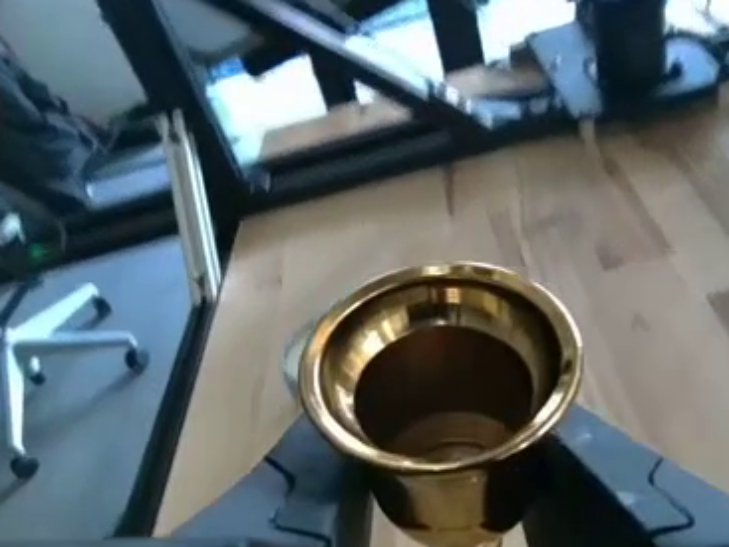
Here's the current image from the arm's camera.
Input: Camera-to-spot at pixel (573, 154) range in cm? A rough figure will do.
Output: Around 51 cm.
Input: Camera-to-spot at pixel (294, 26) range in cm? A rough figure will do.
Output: Around 49 cm.
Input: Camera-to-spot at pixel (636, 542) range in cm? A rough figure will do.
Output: Around 6 cm.
